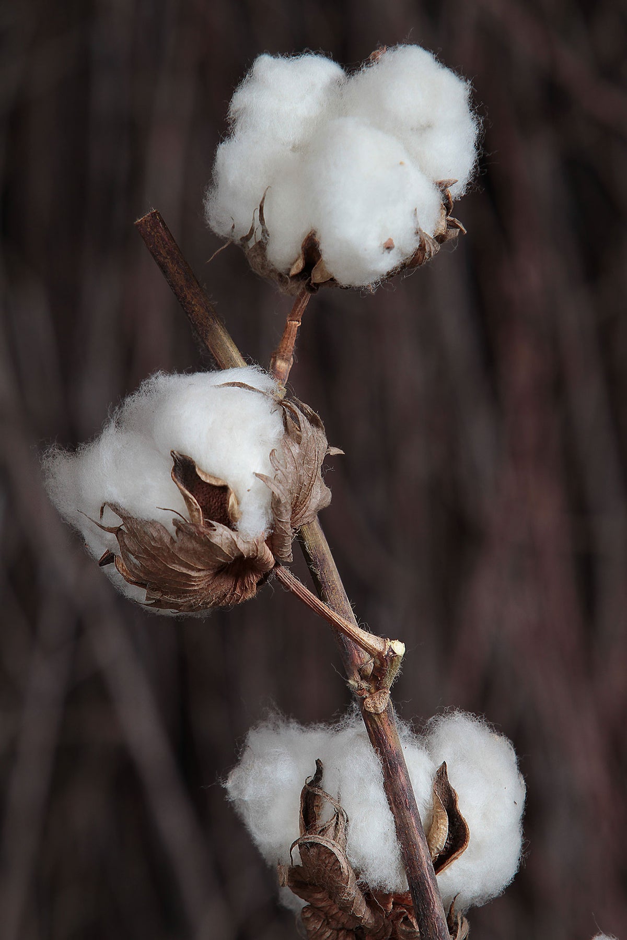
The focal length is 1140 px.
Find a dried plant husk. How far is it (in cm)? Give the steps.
Pixel: (213, 525)
Opposite edges: (140, 587), (328, 447)
Apparent size = √((328 − 140)² + (587 − 447)²) = 234 px
True size ≈ 5.3 cm
Distance = focal length × true size / apparent size = 1140 × 5.3 / 234 = 25.8 cm
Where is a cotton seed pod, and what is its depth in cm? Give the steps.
Pixel: (197, 488)
Opposite edges: (84, 536), (322, 429)
Apparent size = √((322 − 84)² + (536 − 429)²) = 261 px
True size ≈ 5.9 cm
Distance = focal length × true size / apparent size = 1140 × 5.9 / 261 = 25.8 cm
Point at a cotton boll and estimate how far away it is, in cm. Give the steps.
Pixel: (148, 457)
Opposite edges: (57, 507), (276, 406)
Apparent size = √((276 − 57)² + (507 − 406)²) = 241 px
True size ≈ 5.5 cm
Distance = focal length × true size / apparent size = 1140 × 5.5 / 241 = 26.0 cm
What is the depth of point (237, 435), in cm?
25.5
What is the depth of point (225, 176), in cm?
29.6
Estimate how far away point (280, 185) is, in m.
0.285
